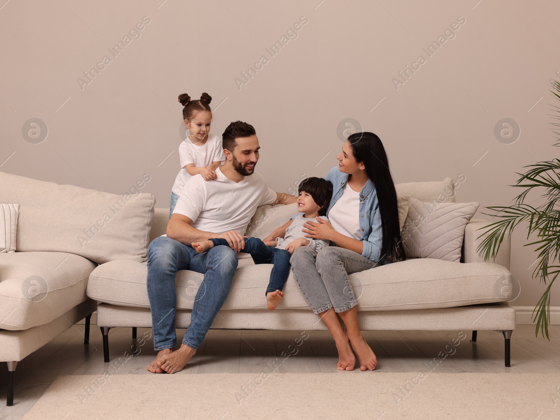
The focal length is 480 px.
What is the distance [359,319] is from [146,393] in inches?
37.7

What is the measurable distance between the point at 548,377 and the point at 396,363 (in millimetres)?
617

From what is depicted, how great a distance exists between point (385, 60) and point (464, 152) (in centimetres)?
81

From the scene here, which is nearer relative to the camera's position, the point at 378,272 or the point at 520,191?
the point at 378,272

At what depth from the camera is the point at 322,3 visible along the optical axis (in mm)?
3201

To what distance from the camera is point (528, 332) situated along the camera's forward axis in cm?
292

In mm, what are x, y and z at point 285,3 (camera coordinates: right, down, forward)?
(39, -1373, 3185)

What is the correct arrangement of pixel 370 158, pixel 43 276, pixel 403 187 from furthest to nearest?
pixel 403 187
pixel 370 158
pixel 43 276

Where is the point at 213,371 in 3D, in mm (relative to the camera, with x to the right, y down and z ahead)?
(-290, 708, 2089)

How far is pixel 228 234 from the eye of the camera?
2213 mm

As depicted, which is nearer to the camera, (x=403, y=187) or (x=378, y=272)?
(x=378, y=272)

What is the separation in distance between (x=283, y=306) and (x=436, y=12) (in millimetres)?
2300

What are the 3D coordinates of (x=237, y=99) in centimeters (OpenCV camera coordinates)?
(-29, -74, 318)

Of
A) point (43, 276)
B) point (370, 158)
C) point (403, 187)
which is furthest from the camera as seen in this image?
point (403, 187)

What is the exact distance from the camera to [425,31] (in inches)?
126

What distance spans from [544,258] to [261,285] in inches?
49.5

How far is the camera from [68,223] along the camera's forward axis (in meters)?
2.45

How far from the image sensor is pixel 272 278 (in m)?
2.10

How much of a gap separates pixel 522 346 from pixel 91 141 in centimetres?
287

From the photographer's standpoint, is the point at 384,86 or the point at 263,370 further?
the point at 384,86

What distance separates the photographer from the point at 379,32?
126 inches

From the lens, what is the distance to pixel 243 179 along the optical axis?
251cm

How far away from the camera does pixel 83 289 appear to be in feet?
7.18
